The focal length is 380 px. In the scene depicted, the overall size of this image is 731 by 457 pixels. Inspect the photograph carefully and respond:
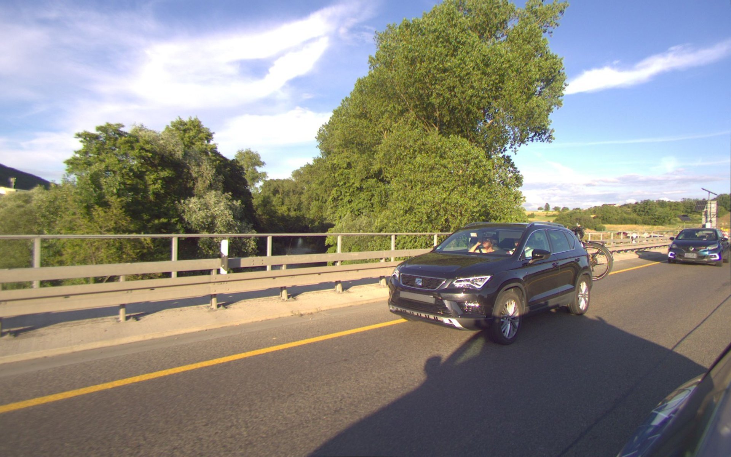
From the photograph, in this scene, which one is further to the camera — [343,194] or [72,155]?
[343,194]

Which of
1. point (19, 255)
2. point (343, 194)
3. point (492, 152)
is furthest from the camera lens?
point (343, 194)

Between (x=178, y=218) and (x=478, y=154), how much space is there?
4119 centimetres

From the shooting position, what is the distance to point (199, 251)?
42.8m

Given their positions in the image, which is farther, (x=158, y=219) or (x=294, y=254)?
(x=158, y=219)

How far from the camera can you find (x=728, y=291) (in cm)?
891

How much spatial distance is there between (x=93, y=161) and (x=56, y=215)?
19.5ft

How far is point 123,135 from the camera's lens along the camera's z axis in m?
39.1

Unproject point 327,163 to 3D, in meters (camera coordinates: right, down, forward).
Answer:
(-6.18, -10.99, 71.14)

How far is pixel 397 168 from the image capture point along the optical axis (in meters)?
33.2

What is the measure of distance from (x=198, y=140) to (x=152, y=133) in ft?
33.6

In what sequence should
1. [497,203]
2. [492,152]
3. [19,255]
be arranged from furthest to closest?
1. [19,255]
2. [492,152]
3. [497,203]

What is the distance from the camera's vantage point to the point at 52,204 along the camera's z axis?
3679 centimetres

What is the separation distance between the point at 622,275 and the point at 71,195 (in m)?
37.3

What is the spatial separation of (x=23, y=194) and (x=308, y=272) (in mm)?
45004

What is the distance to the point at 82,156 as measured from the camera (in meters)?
39.9

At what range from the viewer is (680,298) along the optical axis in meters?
8.06

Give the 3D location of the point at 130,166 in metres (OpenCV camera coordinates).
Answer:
(-23.49, -5.70, 38.56)

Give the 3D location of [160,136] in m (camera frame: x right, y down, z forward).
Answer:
(-21.74, -9.22, 41.15)

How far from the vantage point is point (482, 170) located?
84.7 ft

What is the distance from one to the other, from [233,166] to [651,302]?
64.7 metres

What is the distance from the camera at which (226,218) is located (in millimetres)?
41941

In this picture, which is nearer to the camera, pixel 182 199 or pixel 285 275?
pixel 285 275
